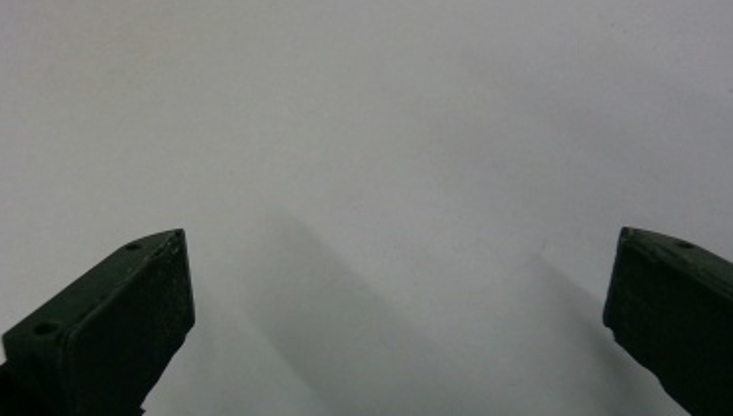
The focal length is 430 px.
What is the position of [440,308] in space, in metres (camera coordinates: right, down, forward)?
(0.019, 0.026, 0.112)

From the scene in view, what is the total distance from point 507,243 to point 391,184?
37 mm

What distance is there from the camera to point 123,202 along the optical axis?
0.442 ft

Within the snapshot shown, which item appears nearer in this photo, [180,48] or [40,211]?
[40,211]

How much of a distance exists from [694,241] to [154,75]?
0.595 feet

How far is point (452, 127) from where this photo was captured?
137 mm

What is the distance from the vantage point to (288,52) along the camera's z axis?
15.8 cm

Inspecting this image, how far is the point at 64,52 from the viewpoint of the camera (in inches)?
6.66

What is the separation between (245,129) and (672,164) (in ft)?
0.43

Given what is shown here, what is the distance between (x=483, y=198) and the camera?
12.5 centimetres

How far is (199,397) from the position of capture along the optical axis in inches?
4.21

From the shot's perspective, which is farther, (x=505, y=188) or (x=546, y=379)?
(x=505, y=188)

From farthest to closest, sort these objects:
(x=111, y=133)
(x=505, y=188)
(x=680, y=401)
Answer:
1. (x=111, y=133)
2. (x=505, y=188)
3. (x=680, y=401)

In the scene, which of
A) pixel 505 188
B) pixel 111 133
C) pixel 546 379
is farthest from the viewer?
pixel 111 133

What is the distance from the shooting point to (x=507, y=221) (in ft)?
0.40

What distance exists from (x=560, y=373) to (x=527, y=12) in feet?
0.40

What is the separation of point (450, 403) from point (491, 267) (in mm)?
36

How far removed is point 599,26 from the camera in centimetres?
15.0

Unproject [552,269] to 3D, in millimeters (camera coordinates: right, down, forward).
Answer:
(49, 16, 114)

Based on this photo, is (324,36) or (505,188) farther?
(324,36)

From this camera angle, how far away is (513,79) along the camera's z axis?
0.14 metres

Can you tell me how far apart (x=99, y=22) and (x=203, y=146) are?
0.09m

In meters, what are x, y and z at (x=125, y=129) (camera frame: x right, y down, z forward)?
(-0.085, -0.028, 0.148)
